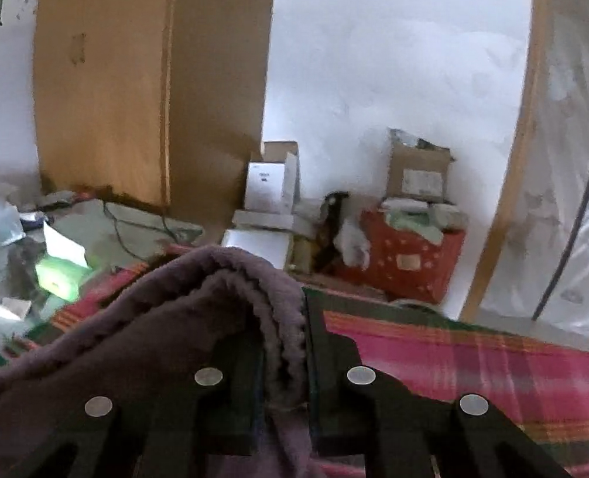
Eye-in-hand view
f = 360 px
A string stretched from pixel (82, 18) to pixel (582, 224) would measure 2.122 metres.
Looking at pixel (582, 224) and pixel (465, 434), the one further back is pixel (582, 224).
Pixel (304, 160) and pixel (465, 434) sit about 1.381 metres from each other.
The camera sees pixel (218, 274) at a depth of 0.104 metres.
